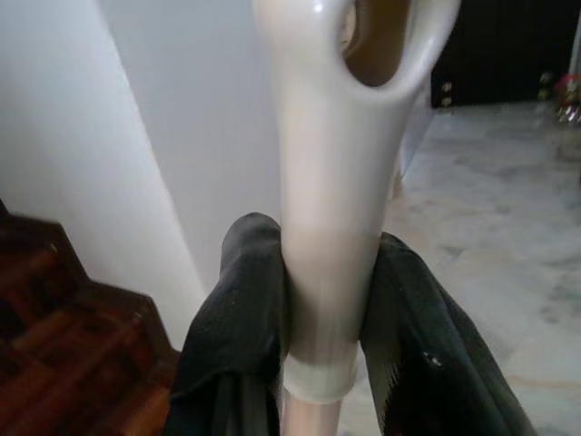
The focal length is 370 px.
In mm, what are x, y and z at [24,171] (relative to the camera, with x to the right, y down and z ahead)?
(-541, -88, 741)

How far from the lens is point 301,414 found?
0.105 metres

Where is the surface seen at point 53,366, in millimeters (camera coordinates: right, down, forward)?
(-472, 296, 721)

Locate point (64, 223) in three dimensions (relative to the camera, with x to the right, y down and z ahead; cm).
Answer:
(-46.9, 1.8, 75.1)

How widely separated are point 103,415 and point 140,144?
1.984ft

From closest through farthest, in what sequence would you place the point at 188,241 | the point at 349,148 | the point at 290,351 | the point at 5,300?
the point at 349,148, the point at 290,351, the point at 188,241, the point at 5,300

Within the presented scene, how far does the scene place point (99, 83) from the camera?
468 mm

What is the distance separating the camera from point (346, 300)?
0.255 feet

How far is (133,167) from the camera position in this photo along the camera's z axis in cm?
53.0

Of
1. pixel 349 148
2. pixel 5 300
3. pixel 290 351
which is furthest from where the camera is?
pixel 5 300

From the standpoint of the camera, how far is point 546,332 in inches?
37.60

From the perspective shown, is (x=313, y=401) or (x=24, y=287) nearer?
(x=313, y=401)

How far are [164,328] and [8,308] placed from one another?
32.6 centimetres

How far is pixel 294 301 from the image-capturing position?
8.0 cm

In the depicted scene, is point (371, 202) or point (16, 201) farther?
point (16, 201)

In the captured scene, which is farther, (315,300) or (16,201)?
(16,201)

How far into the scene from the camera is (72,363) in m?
0.720

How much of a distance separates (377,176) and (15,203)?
3.164ft

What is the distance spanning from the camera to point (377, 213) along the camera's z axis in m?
0.069

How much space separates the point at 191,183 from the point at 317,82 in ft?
1.831

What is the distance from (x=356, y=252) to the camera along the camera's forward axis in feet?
0.235

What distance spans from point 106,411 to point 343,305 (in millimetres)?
885

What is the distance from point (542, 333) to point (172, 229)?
3.144 feet
